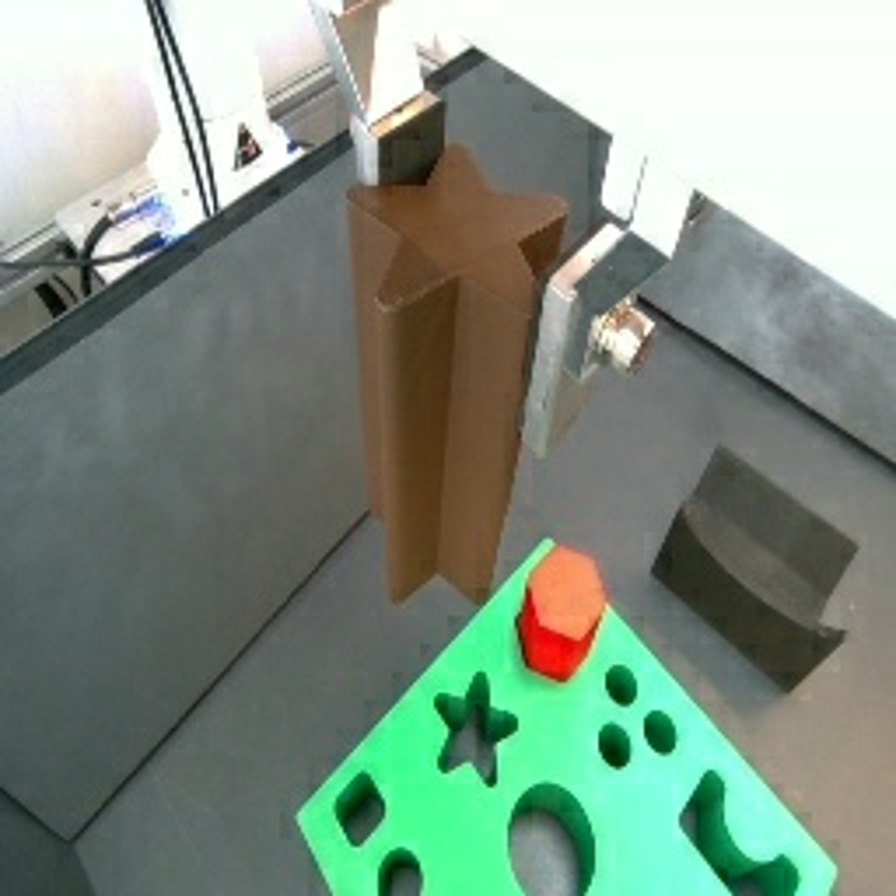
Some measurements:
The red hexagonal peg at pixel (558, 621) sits 34.0 centimeters from the camera.
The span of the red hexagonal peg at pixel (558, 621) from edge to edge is 4.4 centimeters.
